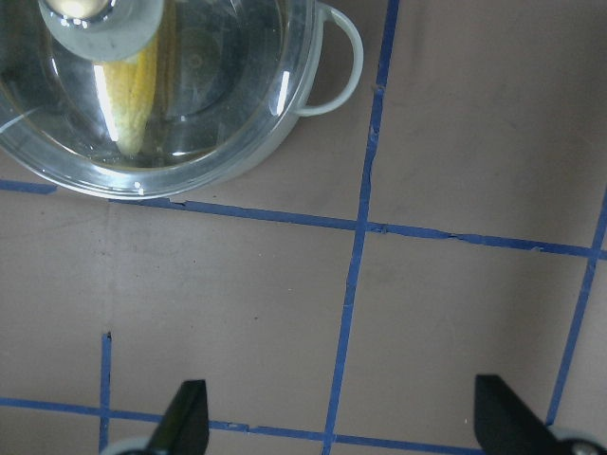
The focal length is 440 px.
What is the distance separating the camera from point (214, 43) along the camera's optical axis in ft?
1.21

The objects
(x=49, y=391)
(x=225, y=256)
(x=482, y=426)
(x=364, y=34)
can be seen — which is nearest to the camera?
(x=482, y=426)

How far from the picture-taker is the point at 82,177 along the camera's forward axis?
30.0 cm

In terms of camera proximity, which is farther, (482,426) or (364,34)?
(364,34)

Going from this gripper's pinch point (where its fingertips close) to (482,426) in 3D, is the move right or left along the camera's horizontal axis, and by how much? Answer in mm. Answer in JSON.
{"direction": "right", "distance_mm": 44}

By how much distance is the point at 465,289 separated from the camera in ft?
1.47

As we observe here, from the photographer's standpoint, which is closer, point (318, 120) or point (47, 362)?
point (318, 120)

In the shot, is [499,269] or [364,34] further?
[499,269]

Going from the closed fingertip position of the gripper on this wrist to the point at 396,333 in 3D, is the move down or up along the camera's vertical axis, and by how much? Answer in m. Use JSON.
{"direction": "down", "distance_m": 0.053}

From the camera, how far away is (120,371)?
0.47m

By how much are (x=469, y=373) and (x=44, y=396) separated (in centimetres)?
45.7

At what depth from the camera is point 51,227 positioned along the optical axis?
0.44 meters

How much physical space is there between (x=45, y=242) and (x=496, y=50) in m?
0.47

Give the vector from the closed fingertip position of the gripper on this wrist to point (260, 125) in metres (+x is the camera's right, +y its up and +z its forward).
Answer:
(-0.044, 0.127, 0.136)

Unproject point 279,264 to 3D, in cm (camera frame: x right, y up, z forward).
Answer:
(-3.0, -4.1, 44.2)

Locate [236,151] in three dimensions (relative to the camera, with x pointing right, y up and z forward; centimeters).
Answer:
(-4.9, 5.0, 29.7)

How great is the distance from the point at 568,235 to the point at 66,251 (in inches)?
19.80

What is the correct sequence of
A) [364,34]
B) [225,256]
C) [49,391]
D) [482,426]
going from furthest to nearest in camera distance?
[49,391]
[225,256]
[364,34]
[482,426]

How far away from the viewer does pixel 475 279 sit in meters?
0.45

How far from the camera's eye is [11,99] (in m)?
0.30

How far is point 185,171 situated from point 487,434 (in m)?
0.24

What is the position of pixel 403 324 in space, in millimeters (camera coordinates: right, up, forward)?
(98, -104, 454)

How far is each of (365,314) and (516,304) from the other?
0.15 m

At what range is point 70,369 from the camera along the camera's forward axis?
1.526ft

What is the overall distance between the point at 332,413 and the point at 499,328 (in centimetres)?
19.9

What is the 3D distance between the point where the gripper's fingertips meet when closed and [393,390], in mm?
339

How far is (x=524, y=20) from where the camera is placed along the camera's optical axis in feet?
1.30
